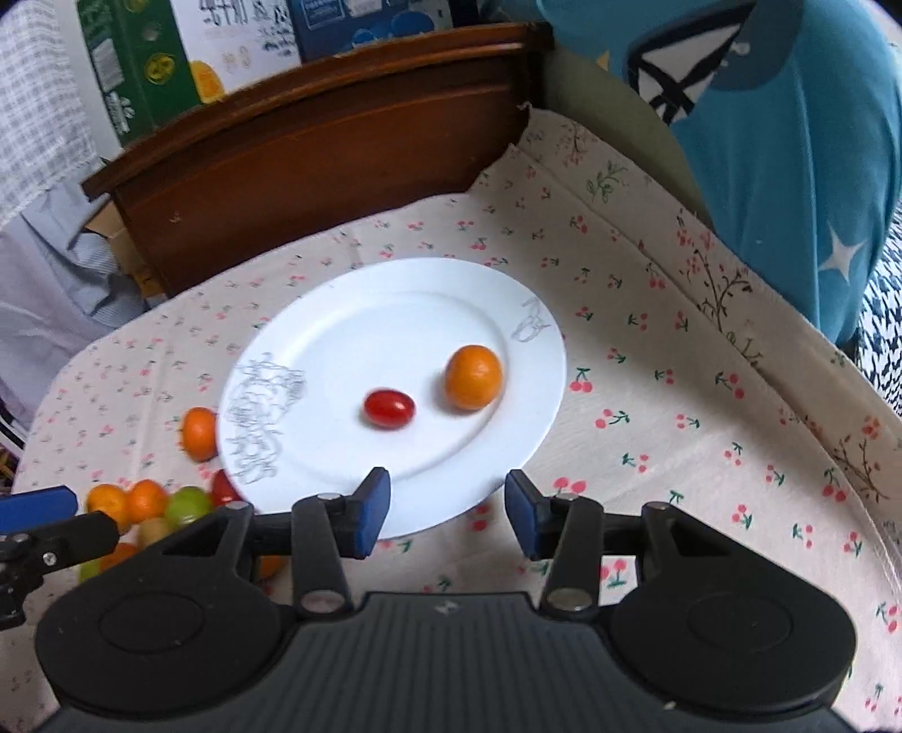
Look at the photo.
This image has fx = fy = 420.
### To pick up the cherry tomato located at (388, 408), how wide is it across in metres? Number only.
0.027

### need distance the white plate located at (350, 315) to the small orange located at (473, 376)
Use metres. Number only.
0.125

